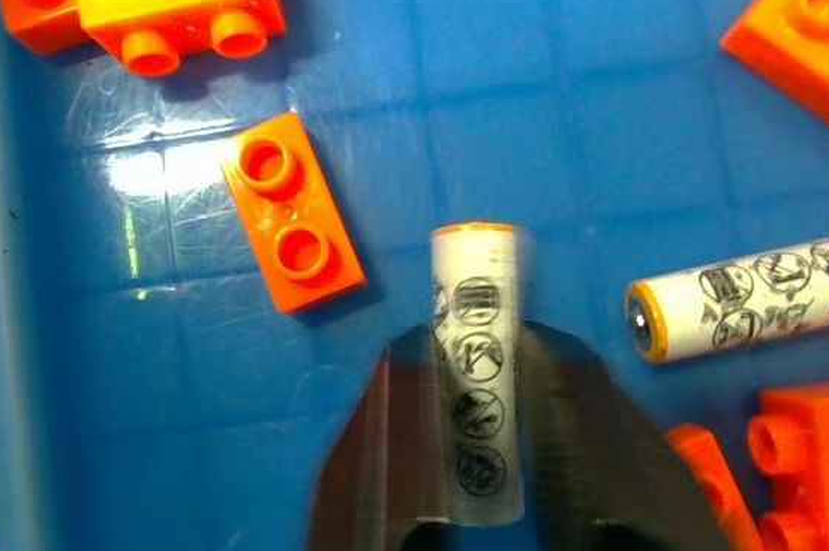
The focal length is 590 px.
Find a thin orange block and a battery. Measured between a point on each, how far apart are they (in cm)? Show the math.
Thin orange block: pixel (801, 36), depth ≈ 10.0 cm
Battery: pixel (814, 286), depth ≈ 9.8 cm
Difference across the image ≈ 4.3 cm
Depth difference = 10.0 - 9.8 = 0.2 cm
Straight-line distance = sqrt(difference across the image^2 + depth difference^2) = sqrt(4.3^2 + 0.2^2) = 4.3 cm
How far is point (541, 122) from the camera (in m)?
0.109
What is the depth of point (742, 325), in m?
0.098
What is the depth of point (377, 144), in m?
0.109
